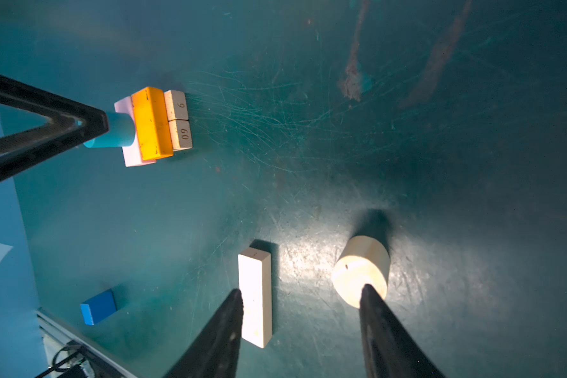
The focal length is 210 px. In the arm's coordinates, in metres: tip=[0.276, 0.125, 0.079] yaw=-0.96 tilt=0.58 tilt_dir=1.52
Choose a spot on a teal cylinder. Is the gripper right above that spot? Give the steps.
Teal cylinder: pixel (122, 129)
Where the gripper would land: (338, 239)
Gap right in the image ≈ -0.190 m
Gap up in the image ≈ 0.076 m
Image right, in the arm's axes = (cos(yaw), sin(yaw)) = (cos(-0.96), sin(-0.96)) = (0.574, -0.819)
Image up, in the arm's axes = (-sin(yaw), cos(yaw)) = (0.819, 0.574)
Move = gap right × image right + gap up × image up = -0.190 × (0.574, -0.819) + 0.076 × (0.819, 0.574) = (-0.047, 0.199) m
Goal = tip + move = (0.276, 0.125) + (-0.047, 0.199) = (0.229, 0.324) m
Distance to move = √((-0.047)² + 0.199²) = 0.204 m
Lined up (within 0.02 m)? 0.204 ≥ 0.02, so no
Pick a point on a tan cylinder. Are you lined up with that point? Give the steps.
Tan cylinder: pixel (363, 264)
Where the gripper would land: (338, 239)
Gap right in the image ≈ 0.023 m
Gap up in the image ≈ 0.003 m
Image right, in the arm's axes = (cos(yaw), sin(yaw)) = (cos(-0.96), sin(-0.96)) = (0.574, -0.819)
Image up, in the arm's axes = (-sin(yaw), cos(yaw)) = (0.819, 0.574)
Move = gap right × image right + gap up × image up = 0.023 × (0.574, -0.819) + 0.003 × (0.819, 0.574) = (0.016, -0.017) m
Goal = tip + move = (0.276, 0.125) + (0.016, -0.017) = (0.292, 0.108) m
Distance to move = √(0.016² + (-0.017)²) = 0.023 m
Lined up (within 0.02 m)? 0.023 ≥ 0.02, so no
